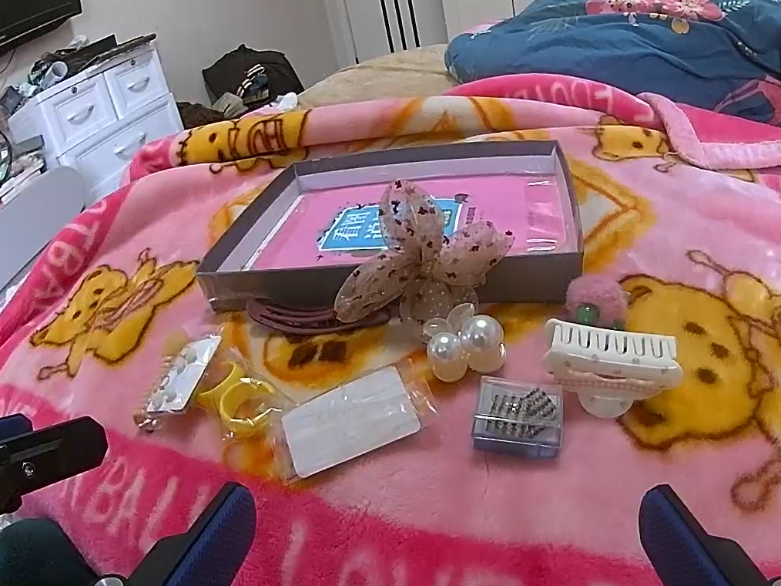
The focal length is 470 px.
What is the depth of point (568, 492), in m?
0.21
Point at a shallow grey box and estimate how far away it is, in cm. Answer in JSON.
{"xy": [572, 191], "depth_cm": 36.5}
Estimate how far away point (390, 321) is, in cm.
32.2
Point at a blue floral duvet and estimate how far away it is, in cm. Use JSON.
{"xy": [684, 37], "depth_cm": 49.0}
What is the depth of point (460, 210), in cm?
42.4
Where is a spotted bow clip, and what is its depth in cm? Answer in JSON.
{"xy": [422, 261], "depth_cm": 28.7}
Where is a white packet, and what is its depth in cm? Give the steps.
Location: (349, 422)
Endpoints: (336, 387), (364, 454)
Size in pixels = sqrt((364 - 336)**2 + (454 - 387)**2) = 73 px
Actual size ~ 3.9 cm
Distance from the camera = focal length * actual size / size in pixels = 470 * 3.9 / 73 = 25.1 cm
